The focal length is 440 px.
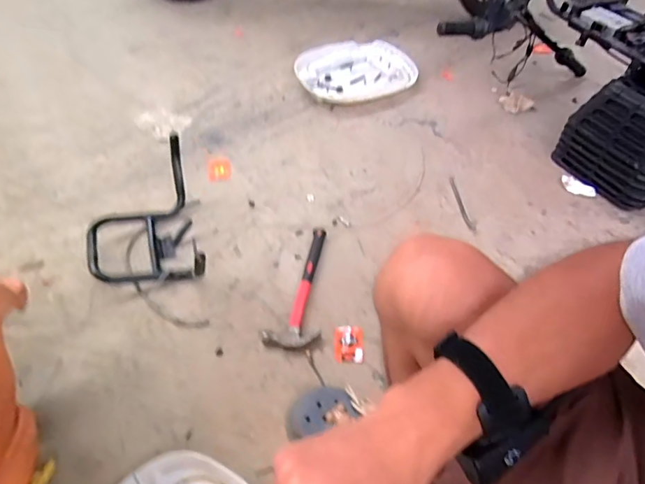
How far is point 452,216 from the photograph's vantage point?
3.234ft

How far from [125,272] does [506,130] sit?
1004mm

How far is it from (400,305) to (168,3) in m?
1.631

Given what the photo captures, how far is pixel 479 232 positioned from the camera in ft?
3.140

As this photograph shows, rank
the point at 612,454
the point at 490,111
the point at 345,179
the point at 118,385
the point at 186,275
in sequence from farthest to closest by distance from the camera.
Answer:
the point at 490,111 → the point at 345,179 → the point at 186,275 → the point at 118,385 → the point at 612,454

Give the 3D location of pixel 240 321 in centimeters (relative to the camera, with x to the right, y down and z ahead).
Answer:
(-15.0, 14.6, 82.5)

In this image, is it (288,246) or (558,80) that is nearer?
(288,246)

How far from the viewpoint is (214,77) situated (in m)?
1.289

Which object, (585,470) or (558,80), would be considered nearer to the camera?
(585,470)

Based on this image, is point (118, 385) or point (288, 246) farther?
point (288, 246)

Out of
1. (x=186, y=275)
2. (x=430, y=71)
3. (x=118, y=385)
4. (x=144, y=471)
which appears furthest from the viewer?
(x=430, y=71)

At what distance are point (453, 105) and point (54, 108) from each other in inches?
41.68

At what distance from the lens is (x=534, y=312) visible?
0.300 meters

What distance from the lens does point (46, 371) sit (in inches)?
30.60

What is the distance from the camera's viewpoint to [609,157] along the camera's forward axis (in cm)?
97.4

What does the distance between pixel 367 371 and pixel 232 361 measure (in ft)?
0.769

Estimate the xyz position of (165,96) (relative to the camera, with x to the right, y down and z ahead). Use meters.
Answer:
(-0.419, -0.391, 1.219)

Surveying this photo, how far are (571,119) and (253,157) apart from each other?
2.535 feet

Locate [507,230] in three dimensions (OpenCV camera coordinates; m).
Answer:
(0.414, -0.026, 0.963)

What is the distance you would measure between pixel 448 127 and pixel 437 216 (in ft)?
1.084

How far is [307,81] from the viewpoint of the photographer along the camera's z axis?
1.259m

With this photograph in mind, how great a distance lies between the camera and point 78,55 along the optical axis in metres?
1.344

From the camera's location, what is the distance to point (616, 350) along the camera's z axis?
0.304m
